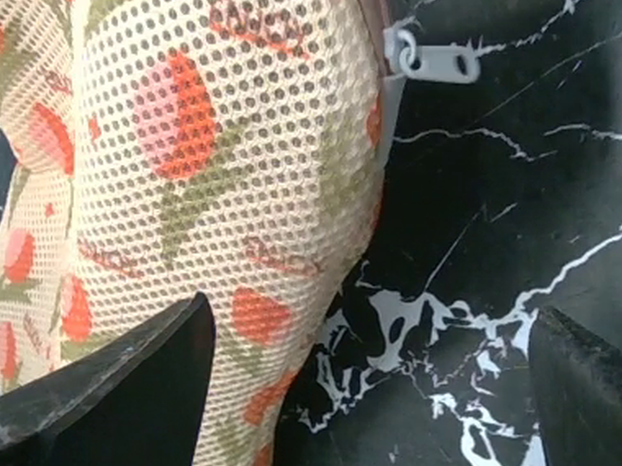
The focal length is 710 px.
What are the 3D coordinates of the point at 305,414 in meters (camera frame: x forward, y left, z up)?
(0.263, 0.001, -0.067)

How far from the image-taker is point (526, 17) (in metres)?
0.204

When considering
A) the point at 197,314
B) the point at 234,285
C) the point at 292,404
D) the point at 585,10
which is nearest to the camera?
the point at 197,314

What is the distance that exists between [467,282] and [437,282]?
0.011 m

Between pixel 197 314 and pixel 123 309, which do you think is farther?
pixel 123 309

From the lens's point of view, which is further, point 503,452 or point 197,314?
point 503,452

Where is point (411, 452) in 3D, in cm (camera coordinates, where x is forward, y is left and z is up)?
(22.9, -3.3, -7.2)

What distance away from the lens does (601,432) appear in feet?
0.310

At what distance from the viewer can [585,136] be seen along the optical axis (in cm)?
19.0

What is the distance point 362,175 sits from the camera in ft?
0.487

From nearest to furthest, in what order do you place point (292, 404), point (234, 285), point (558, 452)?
point (558, 452), point (234, 285), point (292, 404)

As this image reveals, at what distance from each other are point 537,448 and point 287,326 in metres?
0.084

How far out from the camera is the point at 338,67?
0.442 ft

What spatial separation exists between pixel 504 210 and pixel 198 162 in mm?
97

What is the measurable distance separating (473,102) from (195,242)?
10.0 cm

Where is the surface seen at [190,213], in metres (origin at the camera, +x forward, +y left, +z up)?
(0.164, 0.027, 0.004)

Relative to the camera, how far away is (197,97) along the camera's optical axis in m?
0.148

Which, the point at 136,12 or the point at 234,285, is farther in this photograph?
the point at 234,285

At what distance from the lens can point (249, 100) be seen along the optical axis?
0.146 metres

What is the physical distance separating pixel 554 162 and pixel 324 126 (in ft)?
0.285

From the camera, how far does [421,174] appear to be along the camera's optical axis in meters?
0.228

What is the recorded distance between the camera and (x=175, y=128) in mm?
153
